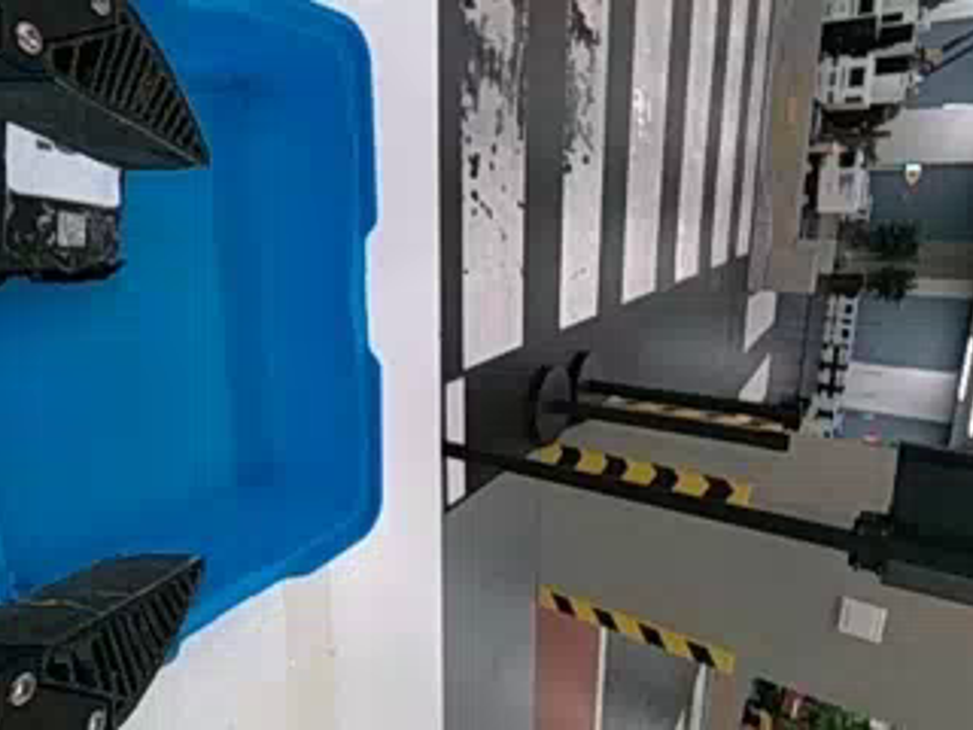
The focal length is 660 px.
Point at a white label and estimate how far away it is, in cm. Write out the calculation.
Pixel: (53, 174)
Edge pixels: (8, 156), (121, 201)
Apparent span = √((121 - 8)² + (201 - 156)²) = 122 px
Real span ≈ 5.1 cm
Distance = focal length × real span / apparent span = 660 × 5.1 / 122 = 27.6 cm
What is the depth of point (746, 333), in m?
6.381
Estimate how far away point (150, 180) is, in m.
0.358
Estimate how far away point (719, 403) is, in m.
2.586
